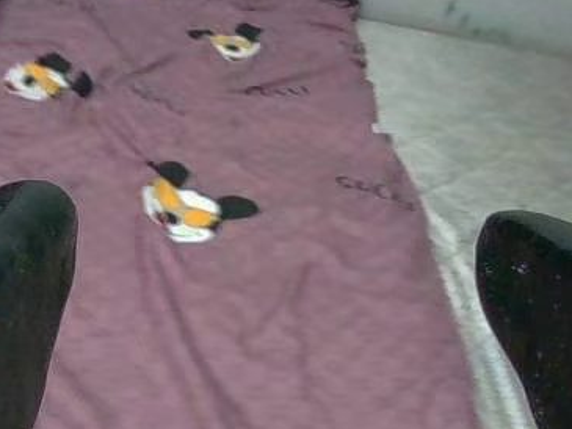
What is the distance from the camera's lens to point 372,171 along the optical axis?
0.822 m

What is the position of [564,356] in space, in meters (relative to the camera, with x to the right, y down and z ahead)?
(0.034, 0.017, 0.082)

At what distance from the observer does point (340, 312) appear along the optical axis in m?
0.606

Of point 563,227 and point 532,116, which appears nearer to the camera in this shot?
point 563,227

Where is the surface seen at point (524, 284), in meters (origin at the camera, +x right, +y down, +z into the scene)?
(0.033, 0.010, 0.093)

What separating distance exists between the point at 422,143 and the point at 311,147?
22.2 cm

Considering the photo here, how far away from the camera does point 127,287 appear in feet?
1.879

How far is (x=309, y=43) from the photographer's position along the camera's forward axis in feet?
3.632

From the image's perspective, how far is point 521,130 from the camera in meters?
1.094

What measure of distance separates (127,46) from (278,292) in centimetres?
53.9

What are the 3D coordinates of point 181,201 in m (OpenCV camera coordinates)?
(-0.116, -0.015, 0.697)

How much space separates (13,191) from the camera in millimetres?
91

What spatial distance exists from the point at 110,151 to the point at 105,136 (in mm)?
32

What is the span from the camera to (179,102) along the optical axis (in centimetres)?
87.1

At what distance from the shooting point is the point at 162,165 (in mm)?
744

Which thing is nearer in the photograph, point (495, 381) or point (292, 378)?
point (292, 378)

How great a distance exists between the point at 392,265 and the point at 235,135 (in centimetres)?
28.1

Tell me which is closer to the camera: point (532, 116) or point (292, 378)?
point (292, 378)

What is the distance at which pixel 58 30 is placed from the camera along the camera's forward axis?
0.960 metres

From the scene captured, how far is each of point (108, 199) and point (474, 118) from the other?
2.224ft

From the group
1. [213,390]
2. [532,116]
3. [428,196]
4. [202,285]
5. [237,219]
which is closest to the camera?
[213,390]

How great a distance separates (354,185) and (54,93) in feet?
1.362

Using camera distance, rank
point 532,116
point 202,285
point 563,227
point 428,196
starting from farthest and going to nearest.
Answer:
point 532,116
point 428,196
point 202,285
point 563,227
